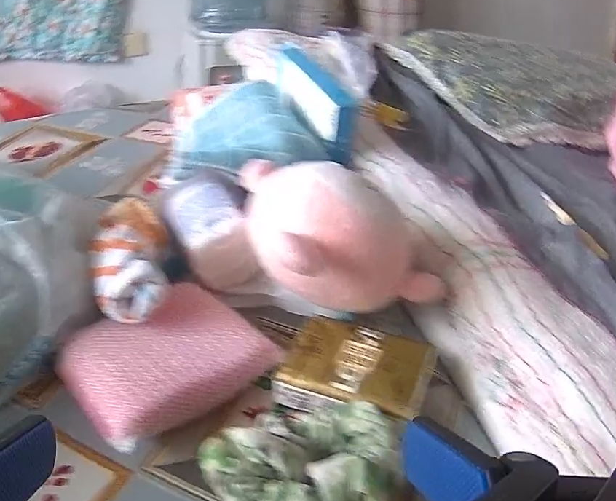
Depth comparison between the spot at pixel [574, 60] and the spot at pixel [457, 425]: which is farther?
Options: the spot at pixel [457, 425] | the spot at pixel [574, 60]
Answer: the spot at pixel [574, 60]
Which is nearer to the camera, would you say: the spot at pixel [314, 15] or the spot at pixel [159, 104]?
Options: the spot at pixel [159, 104] | the spot at pixel [314, 15]
Answer: the spot at pixel [159, 104]
Camera distance of the spot at pixel [319, 368]?
Options: 13.4 centimetres | 27.7 centimetres | 19.2 centimetres
Answer: 27.7 centimetres
Please estimate how far the spot at pixel [261, 395] lies from the spot at pixel [457, 425].
Options: 6.2 centimetres | 19.8 centimetres | 35.4 centimetres | 11.1 centimetres
Answer: 11.1 centimetres
The spot at pixel [330, 46] or the spot at pixel [261, 395], farther from camera?
Options: the spot at pixel [330, 46] | the spot at pixel [261, 395]
Answer: the spot at pixel [330, 46]
The spot at pixel [314, 15] is how far from the spot at pixel [330, 46]?
Options: 119.6 centimetres | 184.9 centimetres
Answer: 119.6 centimetres
Report the point-to-point distance between the spot at pixel [159, 104] and the spot at pixel [319, 368].
Options: 26.7 centimetres | 52.7 centimetres
Answer: 52.7 centimetres
